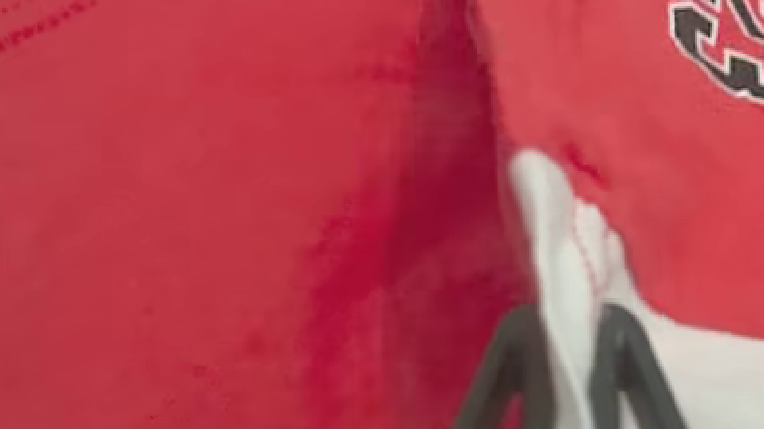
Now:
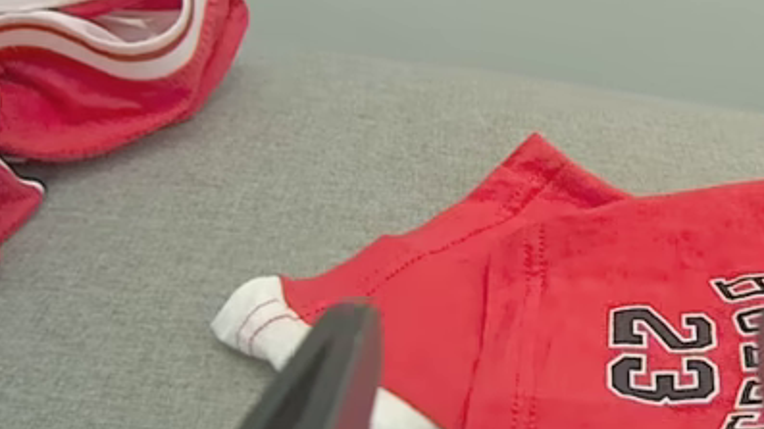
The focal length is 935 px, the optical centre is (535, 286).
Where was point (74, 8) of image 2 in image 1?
out of view
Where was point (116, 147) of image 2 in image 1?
out of view
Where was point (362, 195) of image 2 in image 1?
out of view
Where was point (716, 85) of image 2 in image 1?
out of view
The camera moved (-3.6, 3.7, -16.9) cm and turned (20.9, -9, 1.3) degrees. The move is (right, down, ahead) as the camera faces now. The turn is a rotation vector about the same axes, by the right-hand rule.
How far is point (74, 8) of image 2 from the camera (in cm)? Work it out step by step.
Match in image 1: out of view, so can't triangulate
Estimated depth ≈ 33.8 cm
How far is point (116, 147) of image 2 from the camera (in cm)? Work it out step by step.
Match in image 1: out of view, so can't triangulate
Estimated depth ≈ 32.3 cm
